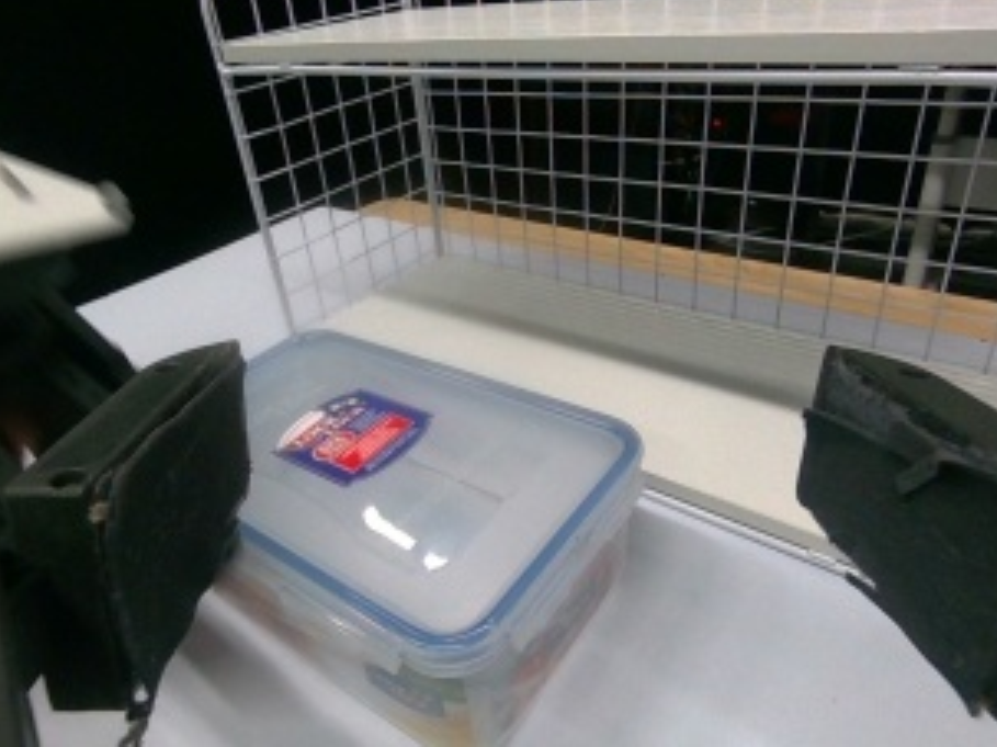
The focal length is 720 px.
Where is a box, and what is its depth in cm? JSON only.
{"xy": [435, 508], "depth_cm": 24.1}
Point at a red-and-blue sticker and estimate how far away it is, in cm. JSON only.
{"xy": [350, 436], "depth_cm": 27.9}
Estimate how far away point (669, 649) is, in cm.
26.3
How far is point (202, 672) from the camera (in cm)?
27.4
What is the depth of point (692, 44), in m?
0.248
